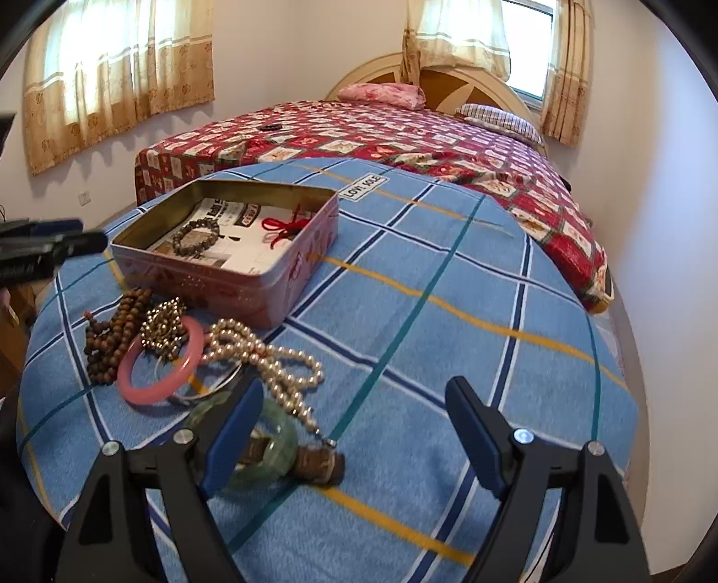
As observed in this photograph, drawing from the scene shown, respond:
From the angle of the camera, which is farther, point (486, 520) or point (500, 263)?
point (500, 263)

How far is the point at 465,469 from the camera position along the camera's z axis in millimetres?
118

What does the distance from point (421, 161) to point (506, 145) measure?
3.039 ft

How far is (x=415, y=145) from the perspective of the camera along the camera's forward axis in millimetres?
652

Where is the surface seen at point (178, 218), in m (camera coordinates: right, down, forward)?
(-0.222, -0.094, 0.287)

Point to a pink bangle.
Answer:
(161,364)

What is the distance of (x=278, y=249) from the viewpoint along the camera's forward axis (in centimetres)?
26.1

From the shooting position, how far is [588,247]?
0.41 m

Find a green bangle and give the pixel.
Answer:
[273,446]

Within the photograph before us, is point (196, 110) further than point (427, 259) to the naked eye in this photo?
Yes

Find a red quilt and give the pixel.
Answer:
[406, 140]

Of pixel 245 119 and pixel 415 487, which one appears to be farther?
pixel 245 119

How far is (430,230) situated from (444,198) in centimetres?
9.4

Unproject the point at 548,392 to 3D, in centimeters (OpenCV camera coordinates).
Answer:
(12.6, 6.5, 14.6)

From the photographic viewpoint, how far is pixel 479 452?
0.07 meters

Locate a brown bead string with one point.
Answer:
(113, 332)

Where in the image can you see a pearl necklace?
(264, 355)

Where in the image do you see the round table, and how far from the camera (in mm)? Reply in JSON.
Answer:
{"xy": [406, 443], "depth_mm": 133}

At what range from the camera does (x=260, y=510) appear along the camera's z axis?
9.7 centimetres

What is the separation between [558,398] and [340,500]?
148 millimetres

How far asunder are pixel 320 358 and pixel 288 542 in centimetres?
11.4

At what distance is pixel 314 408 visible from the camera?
148 millimetres

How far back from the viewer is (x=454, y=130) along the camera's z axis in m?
1.10
